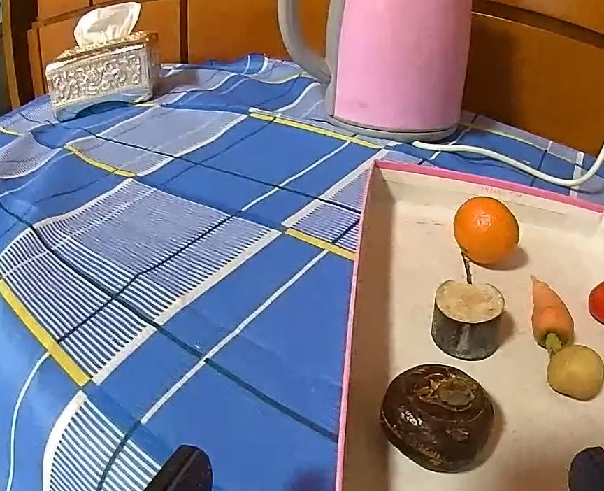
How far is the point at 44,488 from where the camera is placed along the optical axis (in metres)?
0.161

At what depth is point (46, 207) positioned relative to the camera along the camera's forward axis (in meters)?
0.330

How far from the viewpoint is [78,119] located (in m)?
0.567

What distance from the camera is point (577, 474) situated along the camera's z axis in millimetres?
81

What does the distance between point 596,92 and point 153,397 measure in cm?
56.1

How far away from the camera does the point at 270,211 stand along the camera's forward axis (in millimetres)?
308

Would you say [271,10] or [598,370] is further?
[271,10]

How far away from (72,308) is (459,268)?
0.764 ft

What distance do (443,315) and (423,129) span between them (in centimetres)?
27.3

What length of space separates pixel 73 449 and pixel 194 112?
0.440 meters

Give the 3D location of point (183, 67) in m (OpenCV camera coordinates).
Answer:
(-0.234, -0.340, 0.749)

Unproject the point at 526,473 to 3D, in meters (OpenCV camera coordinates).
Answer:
(0.088, 0.090, 0.136)

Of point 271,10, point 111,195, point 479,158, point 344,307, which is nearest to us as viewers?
point 344,307

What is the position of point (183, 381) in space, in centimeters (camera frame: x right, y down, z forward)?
(-5.5, 5.9, 18.3)

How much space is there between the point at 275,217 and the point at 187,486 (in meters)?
0.222

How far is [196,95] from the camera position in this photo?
1.902 ft

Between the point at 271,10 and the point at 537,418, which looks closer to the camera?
the point at 537,418

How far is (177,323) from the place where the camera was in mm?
215

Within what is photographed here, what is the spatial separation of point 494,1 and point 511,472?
1.792ft

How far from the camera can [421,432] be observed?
133mm

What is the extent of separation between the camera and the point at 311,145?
0.405m

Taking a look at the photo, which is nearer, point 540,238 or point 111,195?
point 540,238

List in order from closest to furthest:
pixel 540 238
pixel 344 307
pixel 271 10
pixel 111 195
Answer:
pixel 344 307
pixel 540 238
pixel 111 195
pixel 271 10
